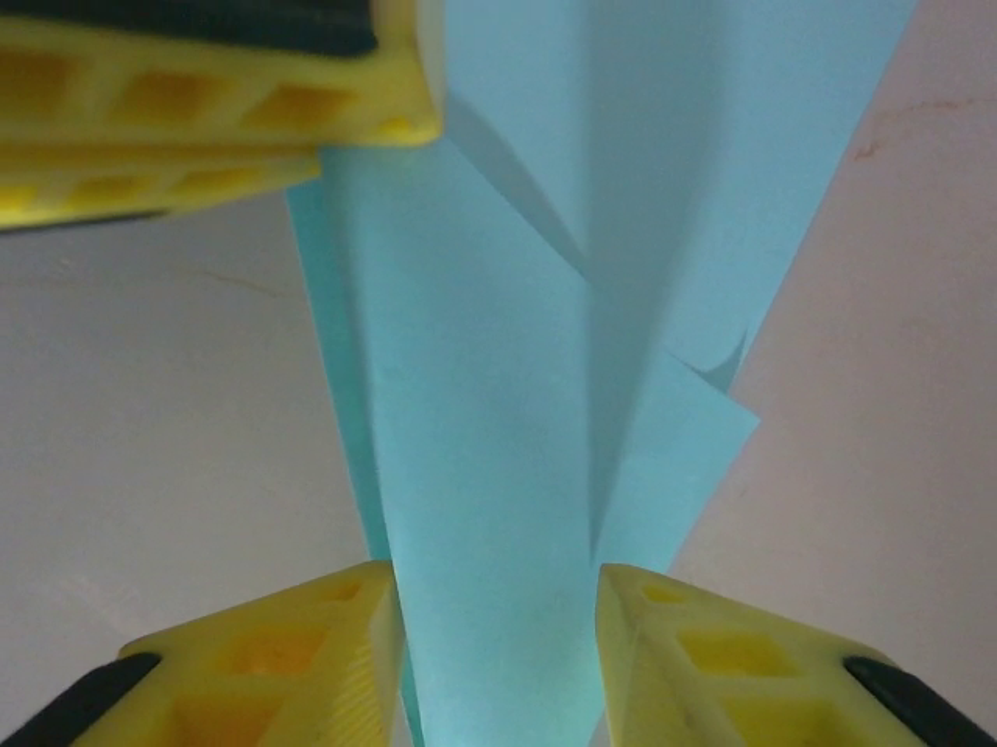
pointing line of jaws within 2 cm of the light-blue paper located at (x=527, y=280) nope
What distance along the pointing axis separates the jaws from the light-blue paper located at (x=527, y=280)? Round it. I'd say 2 in.
